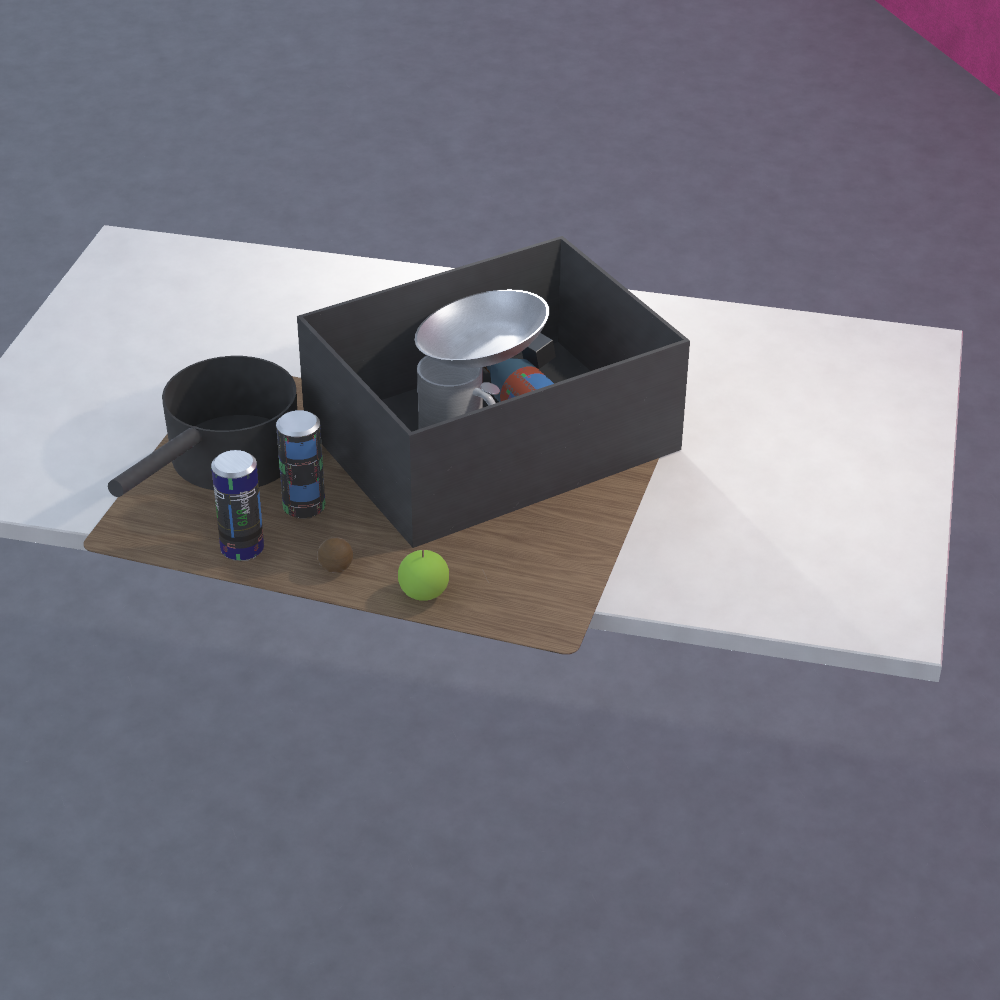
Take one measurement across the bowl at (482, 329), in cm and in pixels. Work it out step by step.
Physical size ≈ 17.6 cm
Edge pixels: (418, 348), (548, 310)
Size in pixels = √((548 − 418)² + (348 − 310)²) = 135 px
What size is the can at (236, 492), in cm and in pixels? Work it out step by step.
Physical size ≈ 14.0 cm
Edge pixels: (232, 450), (243, 560)
Size in pixels = √((243 − 232)² + (560 − 450)²) = 111 px
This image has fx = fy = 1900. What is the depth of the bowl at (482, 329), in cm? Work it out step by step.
Depth = focal length × physical size / size in pixels = 1900 × 17.6 / 135 = 247.7 cm
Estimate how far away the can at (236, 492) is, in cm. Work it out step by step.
Depth = focal length × physical size / size in pixels = 1900 × 14.0 / 111 = 239.6 cm
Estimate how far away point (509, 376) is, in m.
2.502
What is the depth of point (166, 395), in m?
2.423
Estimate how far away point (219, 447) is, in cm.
236.4
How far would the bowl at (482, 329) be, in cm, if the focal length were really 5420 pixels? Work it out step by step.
Depth = focal length × physical size / size in pixels = 5420 × 17.6 / 135 = 706.6 cm
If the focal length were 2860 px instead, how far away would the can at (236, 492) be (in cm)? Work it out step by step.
Depth = focal length × physical size / size in pixels = 2860 × 14.0 / 111 = 360.7 cm
